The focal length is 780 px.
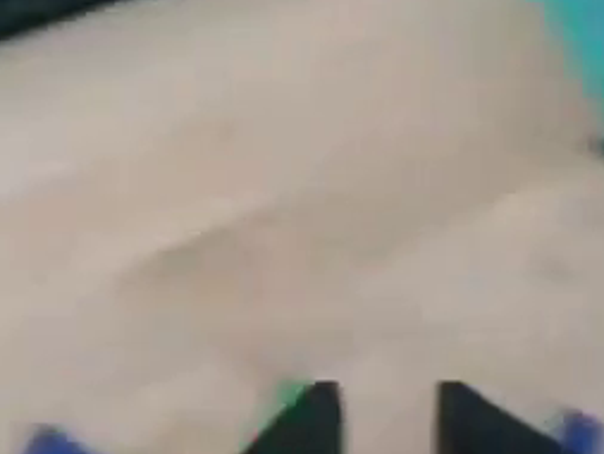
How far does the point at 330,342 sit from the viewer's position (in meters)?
0.327

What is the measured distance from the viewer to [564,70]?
1.305 ft

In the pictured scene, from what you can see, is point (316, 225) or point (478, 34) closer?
point (316, 225)

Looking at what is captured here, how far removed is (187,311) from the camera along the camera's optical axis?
0.319m

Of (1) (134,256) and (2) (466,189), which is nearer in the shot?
(1) (134,256)

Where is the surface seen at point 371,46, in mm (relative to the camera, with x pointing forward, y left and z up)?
(377, -33, 86)

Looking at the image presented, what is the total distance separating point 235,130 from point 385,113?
0.072 meters

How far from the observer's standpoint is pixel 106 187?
0.328 m

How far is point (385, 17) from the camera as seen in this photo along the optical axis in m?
0.385

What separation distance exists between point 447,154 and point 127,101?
5.83 inches

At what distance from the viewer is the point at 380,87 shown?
0.372 metres

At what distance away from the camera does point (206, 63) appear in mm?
356

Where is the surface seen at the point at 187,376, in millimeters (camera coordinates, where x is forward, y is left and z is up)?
(310, 46, -60)

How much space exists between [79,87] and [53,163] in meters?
0.037

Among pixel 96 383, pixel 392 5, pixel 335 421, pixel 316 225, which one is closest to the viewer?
pixel 335 421

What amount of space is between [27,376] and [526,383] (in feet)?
0.694

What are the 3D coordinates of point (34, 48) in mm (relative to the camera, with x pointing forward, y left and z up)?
(340, 115, 76)

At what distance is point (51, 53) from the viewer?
13.44 inches

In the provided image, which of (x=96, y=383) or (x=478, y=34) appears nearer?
(x=96, y=383)

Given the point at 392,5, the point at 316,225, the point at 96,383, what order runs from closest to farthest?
1. the point at 96,383
2. the point at 316,225
3. the point at 392,5

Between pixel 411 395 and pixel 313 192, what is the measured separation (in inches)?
3.90

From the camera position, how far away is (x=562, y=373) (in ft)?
1.131
